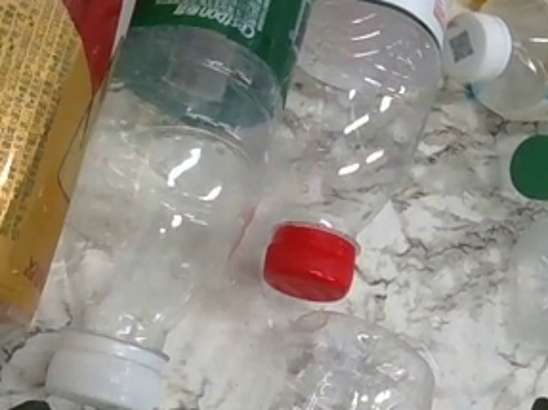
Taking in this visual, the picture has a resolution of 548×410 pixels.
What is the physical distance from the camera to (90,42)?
0.727 feet

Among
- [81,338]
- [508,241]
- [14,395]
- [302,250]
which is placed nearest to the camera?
[81,338]

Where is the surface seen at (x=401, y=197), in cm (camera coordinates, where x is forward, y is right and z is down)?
(38.5, 6.0, -0.3)

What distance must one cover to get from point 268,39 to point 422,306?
0.559ft

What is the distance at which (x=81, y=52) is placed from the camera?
21.9 centimetres

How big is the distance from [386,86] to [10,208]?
155 mm

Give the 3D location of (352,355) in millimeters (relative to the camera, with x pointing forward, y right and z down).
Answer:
(314, 30, 58)

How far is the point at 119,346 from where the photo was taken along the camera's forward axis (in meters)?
0.23

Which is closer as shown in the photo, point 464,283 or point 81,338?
point 81,338

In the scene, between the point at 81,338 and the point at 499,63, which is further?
the point at 499,63

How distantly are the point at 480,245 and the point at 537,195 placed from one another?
0.124 feet

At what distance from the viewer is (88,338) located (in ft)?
0.77

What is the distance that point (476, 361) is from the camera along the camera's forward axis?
0.40 metres

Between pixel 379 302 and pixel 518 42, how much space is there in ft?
0.44

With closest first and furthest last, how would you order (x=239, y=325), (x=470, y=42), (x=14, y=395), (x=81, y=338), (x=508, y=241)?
(x=81, y=338) < (x=14, y=395) < (x=239, y=325) < (x=470, y=42) < (x=508, y=241)

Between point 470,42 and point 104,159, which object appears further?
point 470,42

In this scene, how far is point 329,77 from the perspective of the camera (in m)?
0.30

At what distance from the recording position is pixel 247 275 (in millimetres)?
320

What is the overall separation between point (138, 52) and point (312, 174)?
0.269 feet

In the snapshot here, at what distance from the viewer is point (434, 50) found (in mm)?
316

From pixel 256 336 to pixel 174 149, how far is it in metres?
0.10

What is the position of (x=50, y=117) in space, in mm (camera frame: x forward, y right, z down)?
(210, -54, -21)

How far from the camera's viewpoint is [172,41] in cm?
25.4
